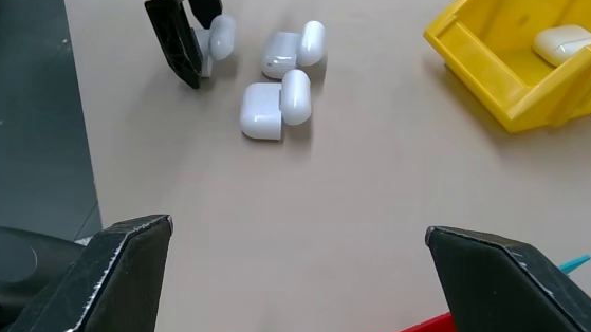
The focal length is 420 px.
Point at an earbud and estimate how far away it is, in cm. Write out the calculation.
Position in the image: (271, 105)
Opposite edges: (240, 120), (309, 96)
Span in pixels = √((309 - 240)² + (120 - 96)²) = 73 px
True span ≈ 5.1 cm
Distance = focal length · true span / span in pixels = 420 · 5.1 / 73 = 29.3 cm
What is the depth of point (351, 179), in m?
0.285
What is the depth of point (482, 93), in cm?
29.7
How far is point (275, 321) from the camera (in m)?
0.223
